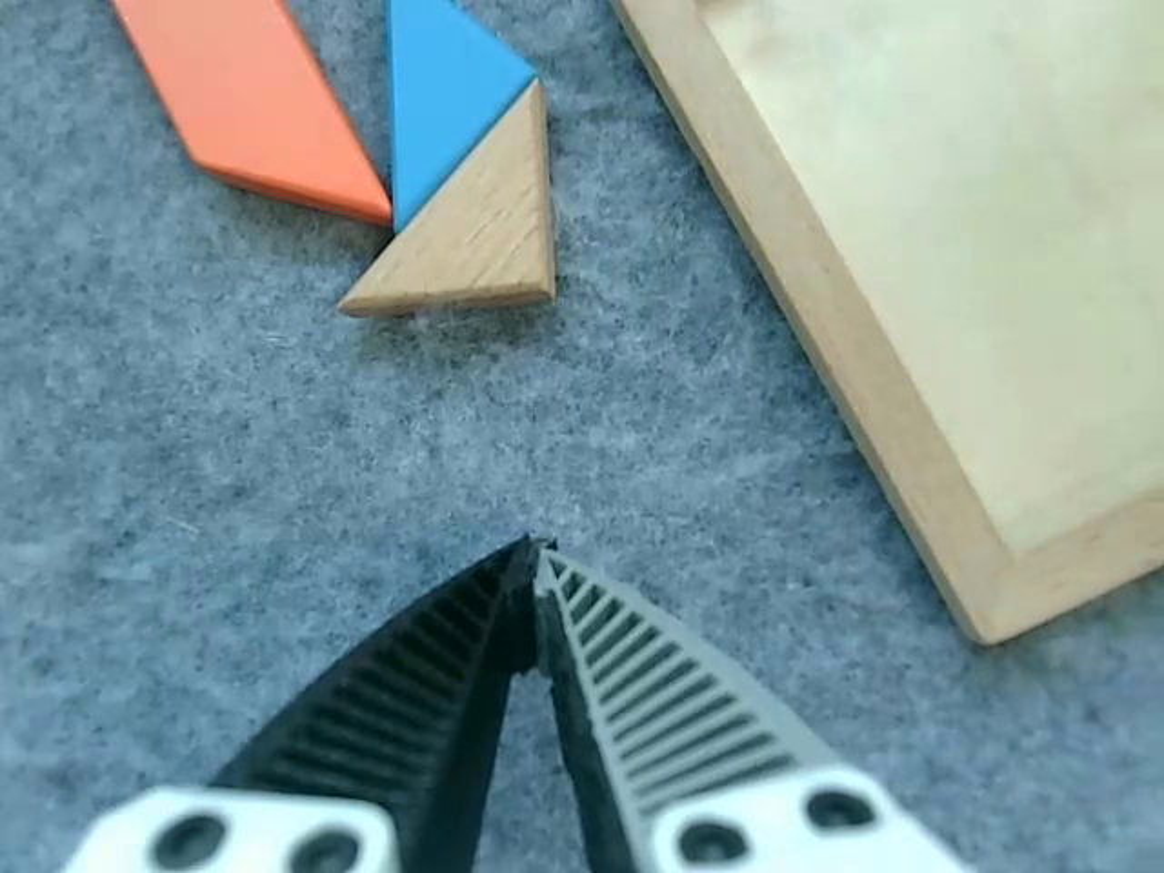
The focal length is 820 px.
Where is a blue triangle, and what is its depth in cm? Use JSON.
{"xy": [459, 77], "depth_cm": 13.0}
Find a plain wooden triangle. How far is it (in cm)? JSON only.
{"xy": [479, 244], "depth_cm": 12.7}
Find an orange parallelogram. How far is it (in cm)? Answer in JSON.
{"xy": [260, 119], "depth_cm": 13.2}
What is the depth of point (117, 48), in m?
0.146
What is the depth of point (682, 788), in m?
0.078
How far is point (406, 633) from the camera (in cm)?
10.3
